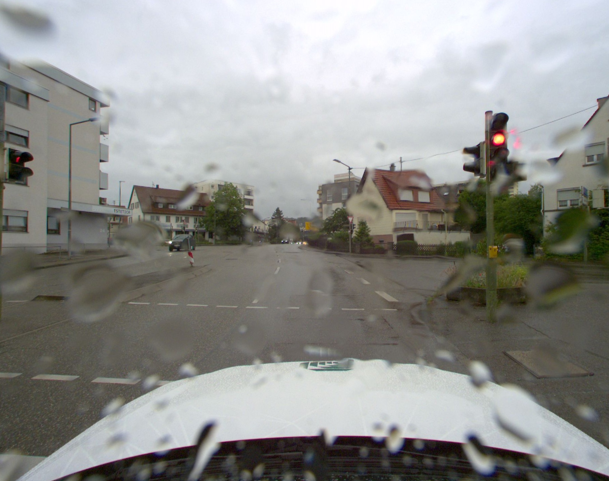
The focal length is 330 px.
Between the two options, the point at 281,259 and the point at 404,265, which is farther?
the point at 281,259

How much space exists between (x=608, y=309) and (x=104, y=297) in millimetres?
10313

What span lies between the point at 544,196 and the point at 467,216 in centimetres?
1641

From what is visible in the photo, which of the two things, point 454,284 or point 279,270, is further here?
point 279,270

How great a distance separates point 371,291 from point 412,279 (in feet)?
10.3

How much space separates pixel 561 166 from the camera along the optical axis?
22.0 metres

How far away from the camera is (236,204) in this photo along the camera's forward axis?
7357 cm

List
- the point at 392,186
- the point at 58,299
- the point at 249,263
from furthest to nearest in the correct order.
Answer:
1. the point at 392,186
2. the point at 249,263
3. the point at 58,299

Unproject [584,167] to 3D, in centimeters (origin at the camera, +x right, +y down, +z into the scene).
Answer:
(1894, -489, 2103)

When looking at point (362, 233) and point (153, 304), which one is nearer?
point (153, 304)

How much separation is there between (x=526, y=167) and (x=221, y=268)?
13.1 meters

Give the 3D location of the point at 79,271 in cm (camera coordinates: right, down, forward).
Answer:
(-979, 134, 1485)

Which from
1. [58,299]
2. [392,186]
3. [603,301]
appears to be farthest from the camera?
[392,186]

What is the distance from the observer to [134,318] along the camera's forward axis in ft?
21.1

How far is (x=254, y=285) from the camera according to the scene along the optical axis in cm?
1059

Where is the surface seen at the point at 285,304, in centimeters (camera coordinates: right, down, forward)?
(-43, 145, 759)

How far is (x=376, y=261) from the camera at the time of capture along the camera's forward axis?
20.2 metres

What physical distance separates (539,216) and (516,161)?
27.6m

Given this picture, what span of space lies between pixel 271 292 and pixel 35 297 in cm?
552

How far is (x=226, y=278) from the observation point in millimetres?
12130

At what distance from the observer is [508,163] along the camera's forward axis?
5.18m

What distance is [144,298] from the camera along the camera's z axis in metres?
8.40

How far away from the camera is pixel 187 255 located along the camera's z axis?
14.7 m
